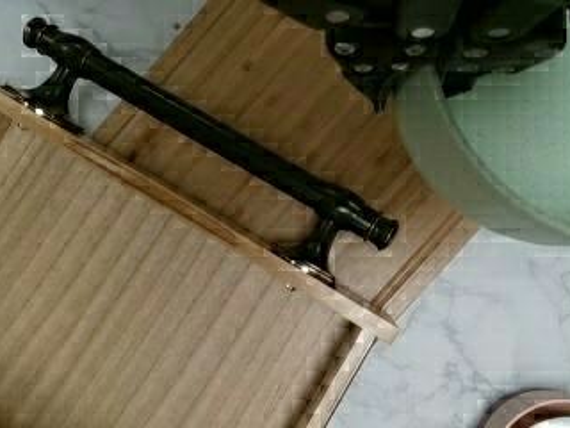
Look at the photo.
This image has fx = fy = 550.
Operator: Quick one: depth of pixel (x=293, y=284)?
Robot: roughly 0.36 m
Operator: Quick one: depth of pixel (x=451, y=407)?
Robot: roughly 0.46 m
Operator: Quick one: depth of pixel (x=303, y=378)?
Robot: roughly 0.44 m
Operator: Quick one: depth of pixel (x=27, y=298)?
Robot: roughly 0.46 m
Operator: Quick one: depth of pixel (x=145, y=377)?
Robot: roughly 0.45 m
